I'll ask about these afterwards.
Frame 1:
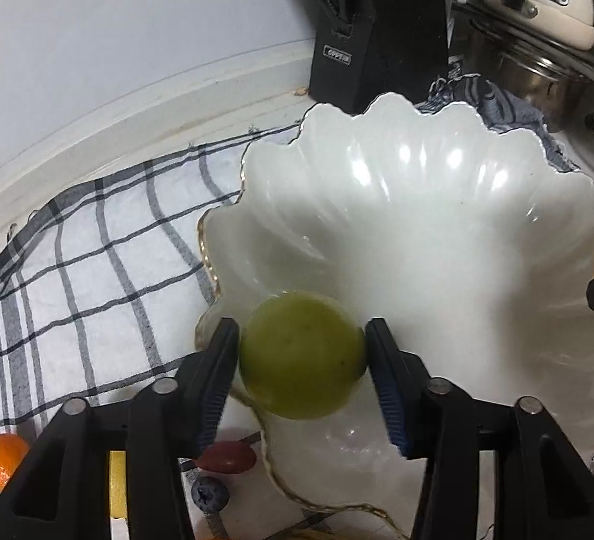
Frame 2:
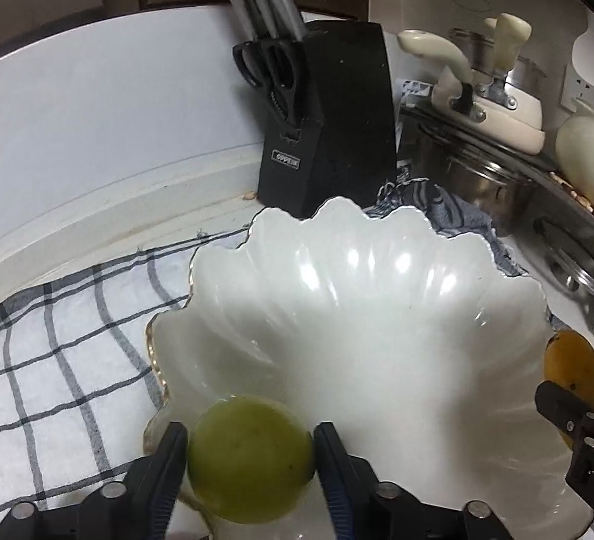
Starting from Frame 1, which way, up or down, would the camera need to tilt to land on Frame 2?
up
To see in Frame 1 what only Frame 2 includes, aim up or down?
up
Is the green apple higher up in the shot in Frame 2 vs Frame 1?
no
